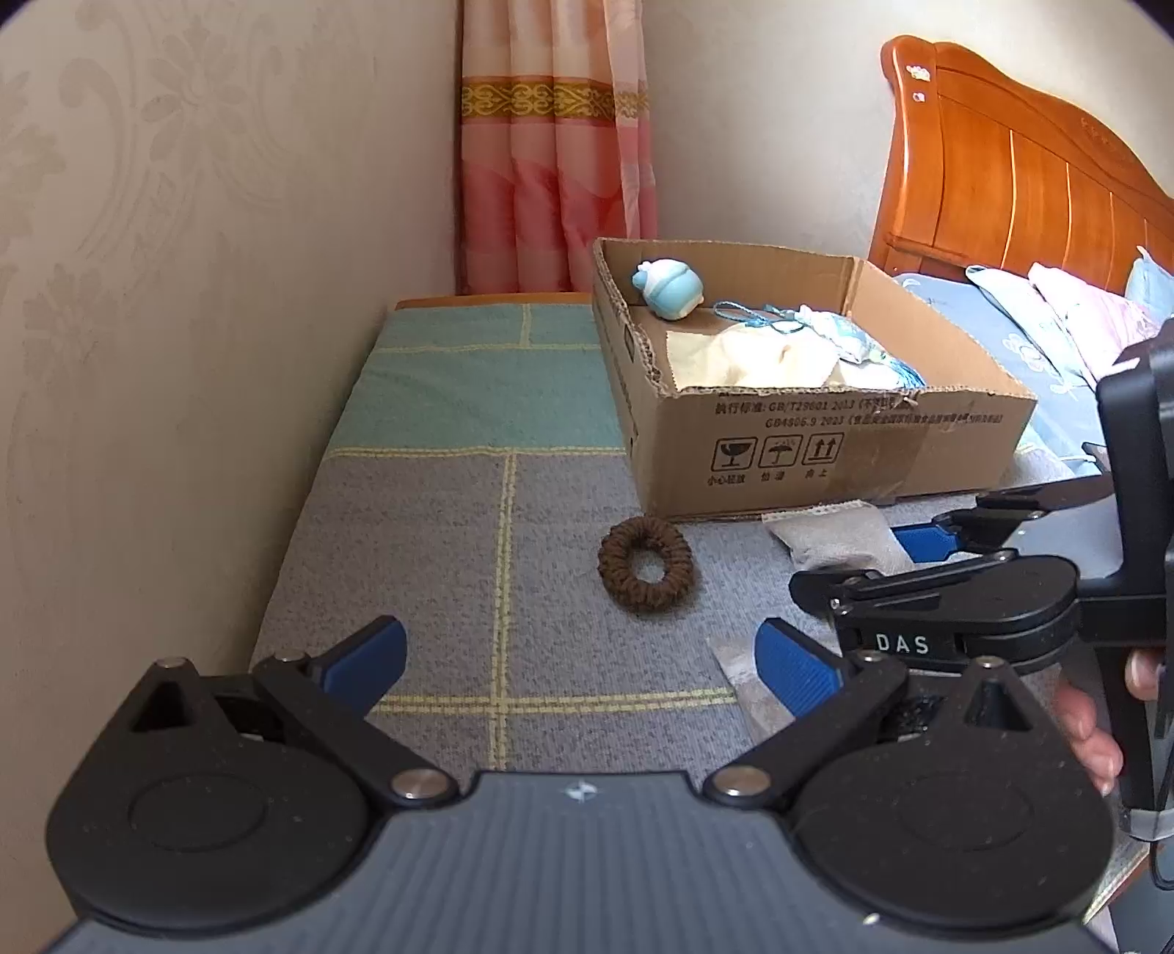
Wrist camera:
What width must the gripper clear to close on the brown hair scrunchie?
A: 82 millimeters B: 11 millimeters C: 22 millimeters D: 42 millimeters
D: 42 millimeters
Which has the larger depth value, the brown hair scrunchie or the small blue plush near <670, 286>?
A: the brown hair scrunchie B: the small blue plush
B: the small blue plush
What distance is there between the cardboard box near <706, 452> and the brown hair scrunchie near <654, 534>?
A: 65 millimeters B: 44 millimeters C: 30 millimeters
B: 44 millimeters
